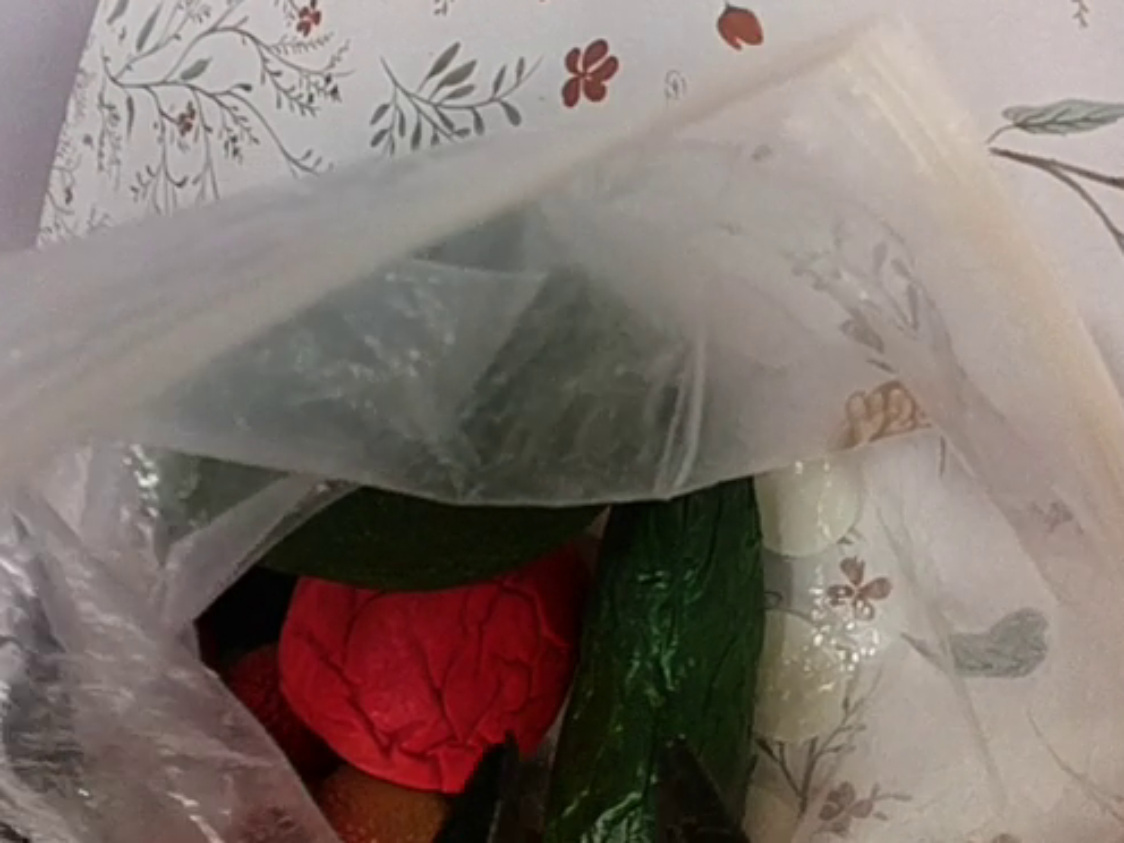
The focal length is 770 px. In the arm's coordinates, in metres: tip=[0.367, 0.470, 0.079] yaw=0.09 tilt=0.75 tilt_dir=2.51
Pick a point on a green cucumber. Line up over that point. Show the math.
Green cucumber: pixel (669, 631)
Going straight down, the gripper lands at: (735, 666)
Error right in the picture ≈ -0.010 m
Error up in the picture ≈ 0.007 m
Picture right, in the arm's axes = (cos(yaw), sin(yaw)) = (cos(0.09), sin(0.09)) = (0.996, 0.090)
Picture up, in the arm's axes = (-sin(yaw), cos(yaw)) = (-0.090, 0.996)
Move = error right * picture right + error up * picture up = -0.010 * (0.996, 0.090) + 0.007 * (-0.090, 0.996) = (-0.011, 0.006) m
Target = tip + move = (0.367, 0.470) + (-0.011, 0.006) = (0.356, 0.476) m
Distance to move = sqrt((-0.011)^2 + 0.006^2) = 0.013 m
Lined up to begin with (within 0.02 m)? 0.013 < 0.02, so yes
